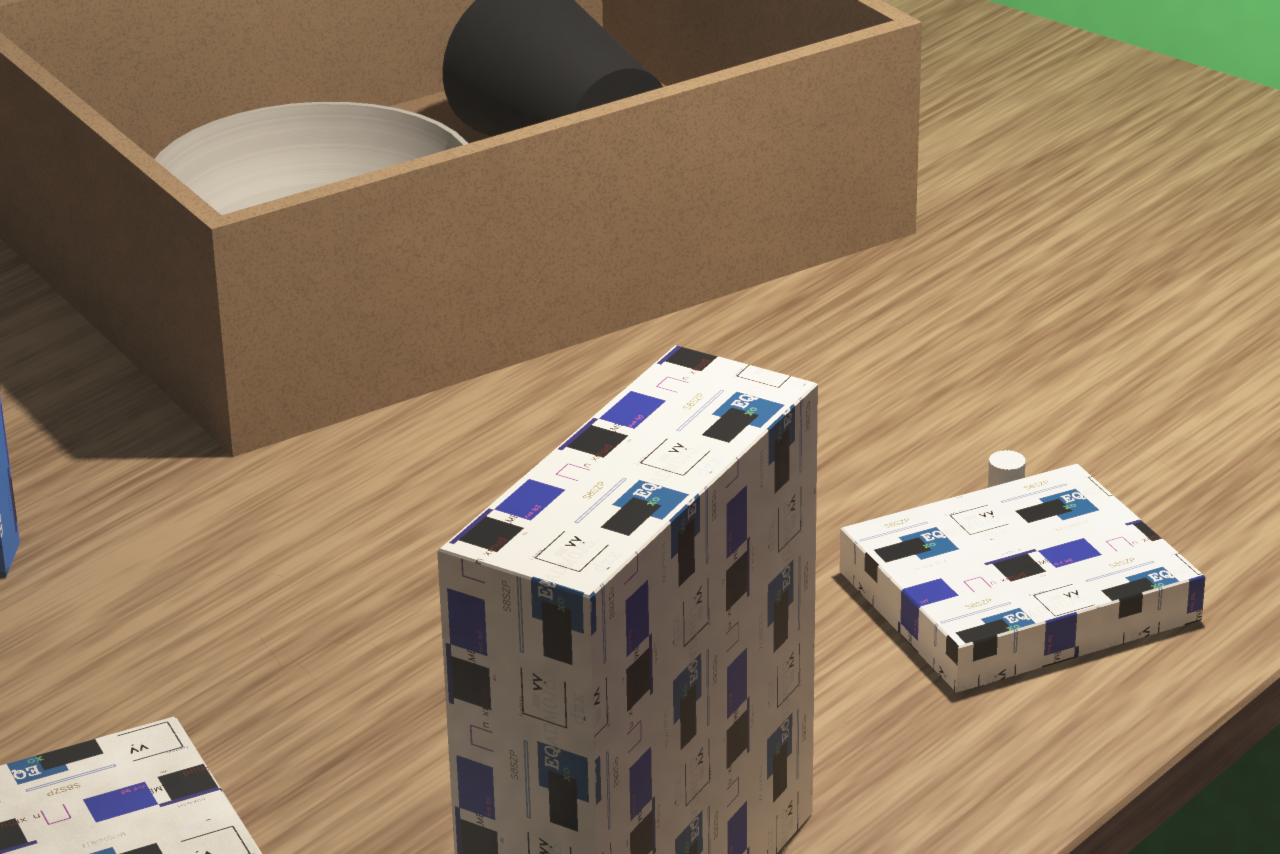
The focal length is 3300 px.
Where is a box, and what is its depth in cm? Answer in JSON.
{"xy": [1020, 576], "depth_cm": 140.3}
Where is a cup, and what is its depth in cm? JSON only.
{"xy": [534, 64], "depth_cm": 173.9}
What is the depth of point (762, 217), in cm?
166.5
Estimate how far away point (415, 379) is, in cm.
158.5
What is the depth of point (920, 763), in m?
1.330
